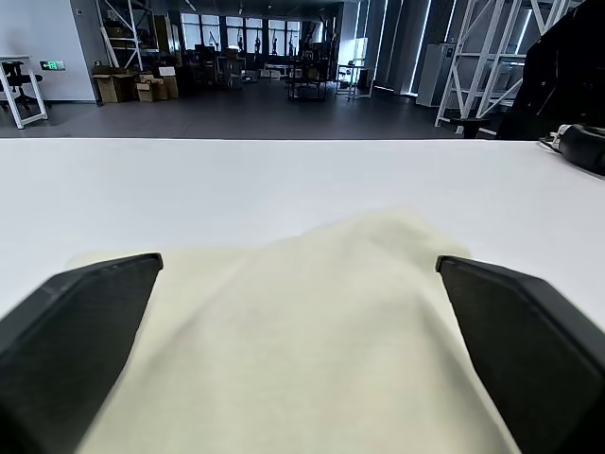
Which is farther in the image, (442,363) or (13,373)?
(442,363)

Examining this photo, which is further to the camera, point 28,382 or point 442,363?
point 442,363

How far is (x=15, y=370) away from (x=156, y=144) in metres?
0.333

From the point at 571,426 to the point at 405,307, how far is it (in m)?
0.067

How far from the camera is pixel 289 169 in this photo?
0.286 meters

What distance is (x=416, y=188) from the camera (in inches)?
10.69

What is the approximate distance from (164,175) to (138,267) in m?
0.198

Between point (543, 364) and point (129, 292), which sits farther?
point (129, 292)

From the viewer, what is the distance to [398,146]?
0.390m

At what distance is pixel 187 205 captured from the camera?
21.7 cm

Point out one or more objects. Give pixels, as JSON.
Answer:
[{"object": "cloth", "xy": [302, 331]}]

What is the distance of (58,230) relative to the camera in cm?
18.2

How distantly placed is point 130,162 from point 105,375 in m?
0.262

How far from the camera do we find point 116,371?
0.076 metres

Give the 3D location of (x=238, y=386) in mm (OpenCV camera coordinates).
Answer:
(-19, 44, 88)

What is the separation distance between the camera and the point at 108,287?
0.239 feet

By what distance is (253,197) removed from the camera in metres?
0.233

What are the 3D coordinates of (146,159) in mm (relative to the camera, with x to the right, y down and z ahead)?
(-154, -84, 287)
